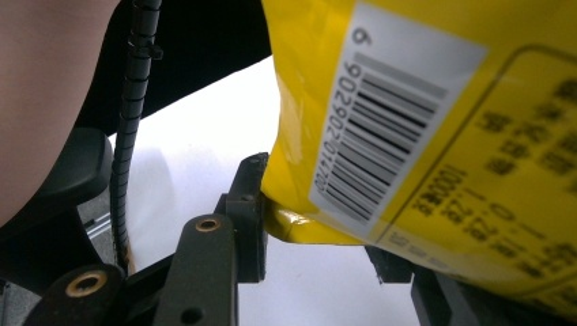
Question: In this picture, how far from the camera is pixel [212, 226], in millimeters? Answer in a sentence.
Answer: I'd estimate 74 mm.

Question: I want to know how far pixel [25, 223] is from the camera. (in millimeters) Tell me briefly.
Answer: Around 213 mm.

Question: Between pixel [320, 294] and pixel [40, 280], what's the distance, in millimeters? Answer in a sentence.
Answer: I'd say 260 mm.

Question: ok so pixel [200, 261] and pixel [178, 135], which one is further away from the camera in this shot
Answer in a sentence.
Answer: Pixel [178, 135] is farther.

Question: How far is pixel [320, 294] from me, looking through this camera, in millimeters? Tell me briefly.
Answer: Maybe 195 mm.

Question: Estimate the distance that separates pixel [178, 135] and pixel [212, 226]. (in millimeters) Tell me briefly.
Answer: Somewhere around 287 mm.

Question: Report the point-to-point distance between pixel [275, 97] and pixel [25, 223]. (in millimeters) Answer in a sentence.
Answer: That's roughly 249 mm.

